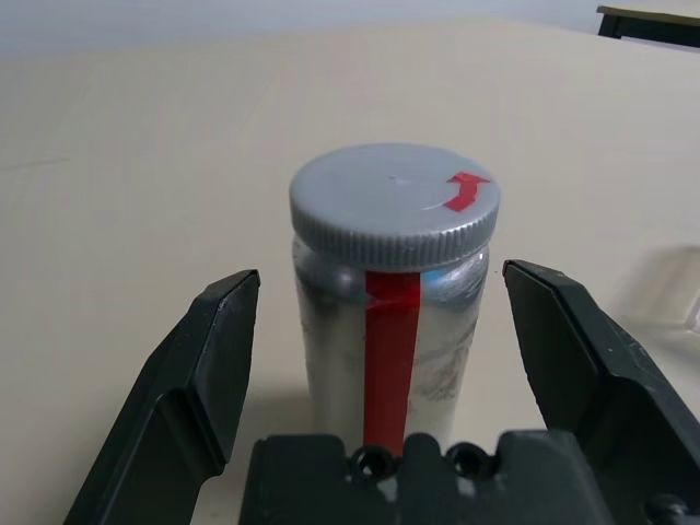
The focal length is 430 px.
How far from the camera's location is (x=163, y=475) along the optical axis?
7.6 centimetres

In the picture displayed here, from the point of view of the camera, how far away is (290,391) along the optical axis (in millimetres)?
205

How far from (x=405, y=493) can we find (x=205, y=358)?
1.88 inches

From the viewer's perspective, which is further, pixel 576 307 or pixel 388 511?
pixel 576 307

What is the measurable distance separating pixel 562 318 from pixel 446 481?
0.050 meters

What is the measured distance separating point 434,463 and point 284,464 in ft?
0.070

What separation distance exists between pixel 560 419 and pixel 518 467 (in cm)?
3.9

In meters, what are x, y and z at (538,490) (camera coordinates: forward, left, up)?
(0.057, -0.025, -0.030)

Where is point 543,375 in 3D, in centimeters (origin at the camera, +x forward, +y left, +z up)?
(10.1, -4.5, -2.6)

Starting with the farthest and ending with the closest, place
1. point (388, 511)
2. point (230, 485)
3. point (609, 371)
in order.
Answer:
point (230, 485) > point (609, 371) > point (388, 511)

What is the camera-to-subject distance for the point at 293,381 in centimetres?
21.0

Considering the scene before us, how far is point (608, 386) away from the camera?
0.077 meters

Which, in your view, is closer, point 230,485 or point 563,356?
point 563,356

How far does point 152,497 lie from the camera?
72 millimetres

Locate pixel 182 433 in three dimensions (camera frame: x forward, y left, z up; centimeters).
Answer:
(8.2, 3.3, -3.3)

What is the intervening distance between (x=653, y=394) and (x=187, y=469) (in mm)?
86

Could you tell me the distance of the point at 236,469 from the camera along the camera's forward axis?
0.168 metres

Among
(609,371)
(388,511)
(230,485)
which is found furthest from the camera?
(230,485)

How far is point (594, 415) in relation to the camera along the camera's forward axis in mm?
82

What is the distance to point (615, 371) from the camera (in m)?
0.076

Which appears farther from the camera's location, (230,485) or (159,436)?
(230,485)

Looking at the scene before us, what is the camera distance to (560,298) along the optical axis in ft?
0.313

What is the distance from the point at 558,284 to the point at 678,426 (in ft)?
0.128
